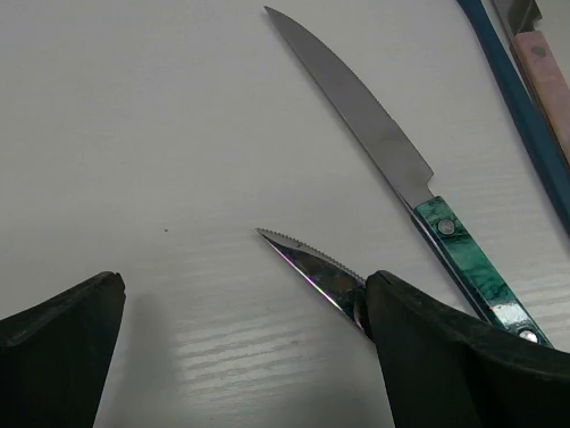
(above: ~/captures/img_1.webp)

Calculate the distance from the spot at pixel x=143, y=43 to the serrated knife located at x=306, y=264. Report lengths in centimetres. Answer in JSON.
{"answer_cm": 13.2}
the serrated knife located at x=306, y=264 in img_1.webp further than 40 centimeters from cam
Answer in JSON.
{"answer": false}
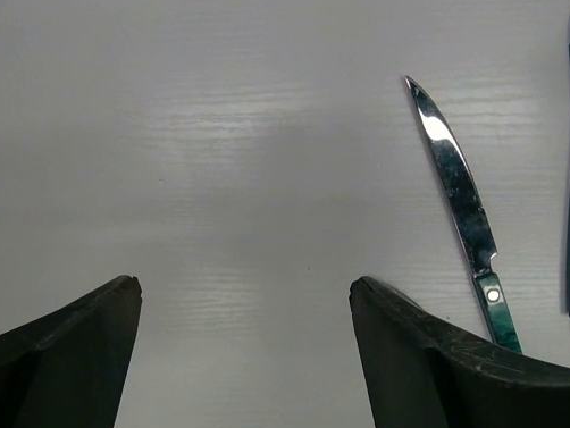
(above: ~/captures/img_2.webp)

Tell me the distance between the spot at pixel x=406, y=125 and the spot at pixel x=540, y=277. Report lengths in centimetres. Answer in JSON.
{"answer_cm": 12.0}
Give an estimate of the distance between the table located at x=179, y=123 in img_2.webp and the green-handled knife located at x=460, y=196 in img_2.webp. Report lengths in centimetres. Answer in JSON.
{"answer_cm": 16.2}
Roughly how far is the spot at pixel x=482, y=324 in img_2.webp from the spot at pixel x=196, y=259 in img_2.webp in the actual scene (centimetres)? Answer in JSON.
{"answer_cm": 17.4}
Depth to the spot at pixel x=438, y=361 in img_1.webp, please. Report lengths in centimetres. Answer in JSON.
{"answer_cm": 9.4}
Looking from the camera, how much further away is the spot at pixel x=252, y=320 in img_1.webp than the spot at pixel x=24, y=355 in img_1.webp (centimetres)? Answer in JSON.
{"answer_cm": 7.4}
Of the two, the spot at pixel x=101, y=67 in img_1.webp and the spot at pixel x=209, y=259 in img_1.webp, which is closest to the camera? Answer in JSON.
{"answer": "spot at pixel x=209, y=259 in img_1.webp"}
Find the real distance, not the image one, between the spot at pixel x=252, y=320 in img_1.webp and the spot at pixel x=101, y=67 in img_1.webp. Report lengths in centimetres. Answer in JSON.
{"answer_cm": 13.8}
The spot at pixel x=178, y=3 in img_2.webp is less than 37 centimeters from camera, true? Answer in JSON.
{"answer": true}
